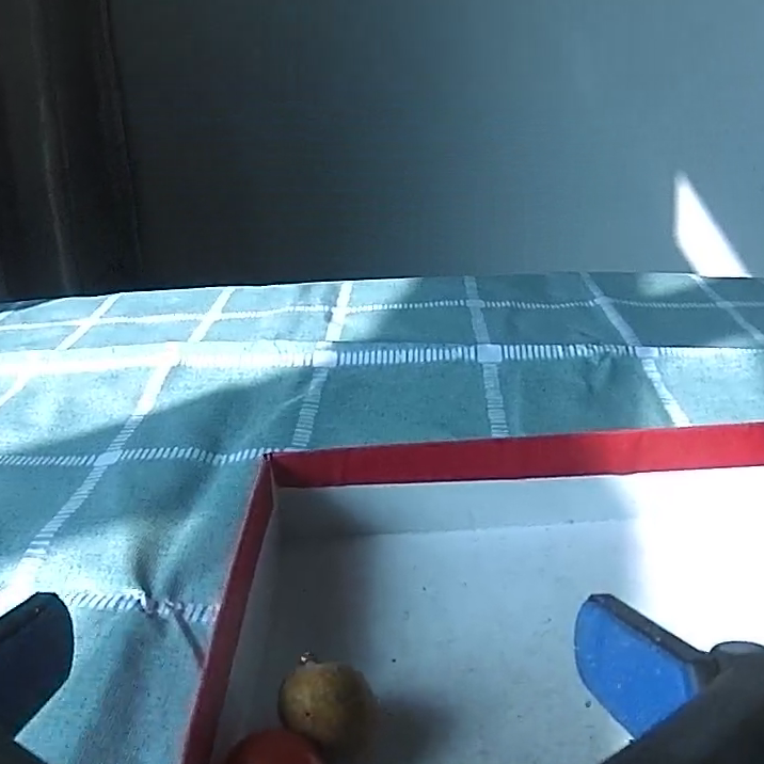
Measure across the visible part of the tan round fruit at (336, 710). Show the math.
True size ≈ 2.4 cm
Endpoints: (278, 696), (370, 719)
Size in the image = √((370 − 278)² + (719 − 696)²) = 95 px
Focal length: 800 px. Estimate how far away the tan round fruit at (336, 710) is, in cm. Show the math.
Distance = focal length × true size ÷ size in the image = 800 × 2.4 ÷ 95 = 20.2 cm
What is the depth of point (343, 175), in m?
1.157
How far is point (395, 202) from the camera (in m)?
1.144
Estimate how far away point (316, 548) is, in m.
0.287
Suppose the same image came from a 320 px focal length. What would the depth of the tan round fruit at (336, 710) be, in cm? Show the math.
Distance = focal length × true size ÷ size in the image = 320 × 2.4 ÷ 95 = 8.1 cm
